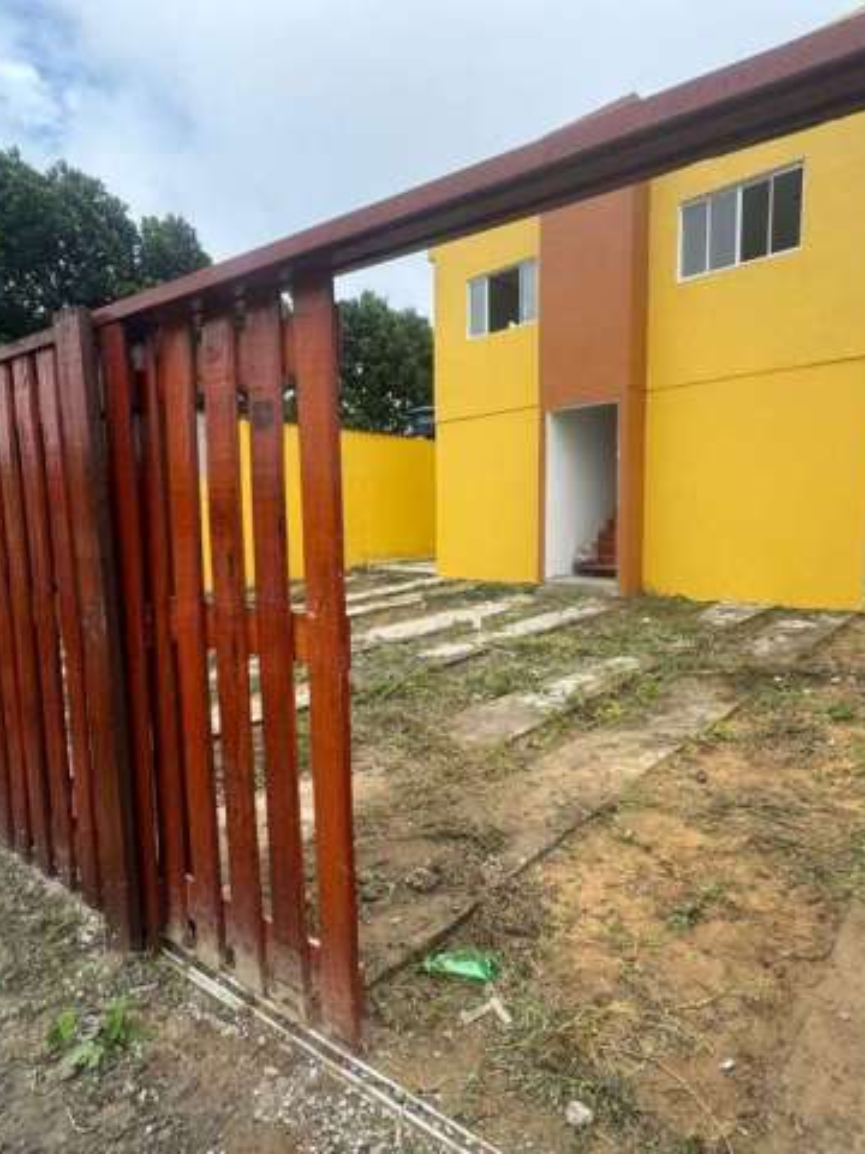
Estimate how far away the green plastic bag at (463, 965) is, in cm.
204.1
